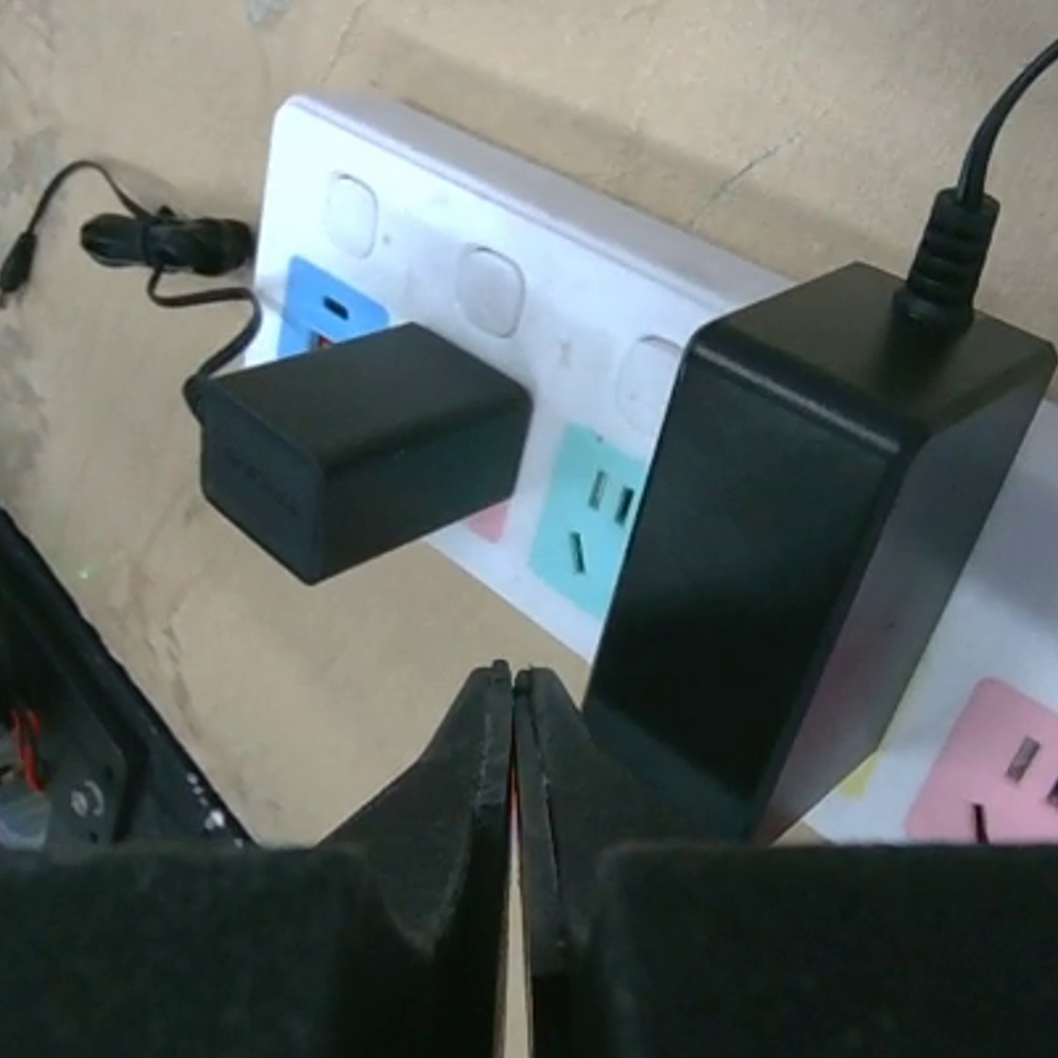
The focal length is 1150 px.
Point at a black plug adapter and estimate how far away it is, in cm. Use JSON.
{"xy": [357, 436], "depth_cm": 18.3}
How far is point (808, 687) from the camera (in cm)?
13.6
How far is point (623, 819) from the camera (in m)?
0.088
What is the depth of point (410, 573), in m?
0.299
